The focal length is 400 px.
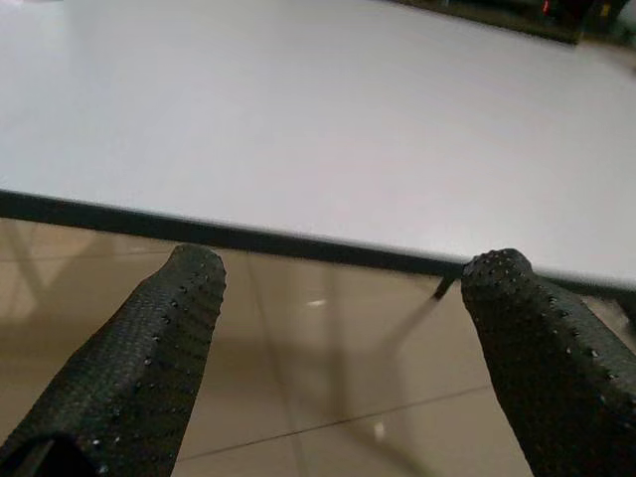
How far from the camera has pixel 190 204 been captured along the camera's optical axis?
0.669 ft

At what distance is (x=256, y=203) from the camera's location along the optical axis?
0.215 m

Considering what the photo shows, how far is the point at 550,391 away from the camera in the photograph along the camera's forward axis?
0.066m

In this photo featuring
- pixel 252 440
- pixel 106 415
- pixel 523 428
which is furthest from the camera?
pixel 252 440

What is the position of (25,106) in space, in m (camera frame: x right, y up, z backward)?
(-0.171, 0.074, -0.235)

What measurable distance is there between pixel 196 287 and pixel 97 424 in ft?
0.104

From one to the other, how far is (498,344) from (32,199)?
20.4cm

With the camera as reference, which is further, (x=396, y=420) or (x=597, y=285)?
(x=396, y=420)

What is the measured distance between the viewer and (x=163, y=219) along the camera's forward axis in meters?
0.197

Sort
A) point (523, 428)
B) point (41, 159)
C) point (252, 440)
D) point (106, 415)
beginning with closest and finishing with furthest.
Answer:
point (106, 415)
point (523, 428)
point (41, 159)
point (252, 440)

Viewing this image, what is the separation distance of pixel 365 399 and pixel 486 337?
888mm

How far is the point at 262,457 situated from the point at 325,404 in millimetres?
168

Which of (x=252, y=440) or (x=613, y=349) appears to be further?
(x=252, y=440)

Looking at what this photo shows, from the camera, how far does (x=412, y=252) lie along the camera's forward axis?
0.704ft

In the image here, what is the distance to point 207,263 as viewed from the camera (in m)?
0.091

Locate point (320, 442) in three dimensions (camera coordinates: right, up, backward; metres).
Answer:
(0.005, -0.425, -0.818)

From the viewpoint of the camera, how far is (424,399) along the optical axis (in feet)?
3.063

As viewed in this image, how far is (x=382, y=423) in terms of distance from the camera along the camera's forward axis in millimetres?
870

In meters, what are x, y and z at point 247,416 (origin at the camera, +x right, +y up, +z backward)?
(-0.144, -0.376, -0.826)

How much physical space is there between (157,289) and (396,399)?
94.6 centimetres

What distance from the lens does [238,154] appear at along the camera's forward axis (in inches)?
9.64

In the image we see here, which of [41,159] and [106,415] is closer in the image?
[106,415]

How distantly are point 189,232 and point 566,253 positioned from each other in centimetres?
21.7
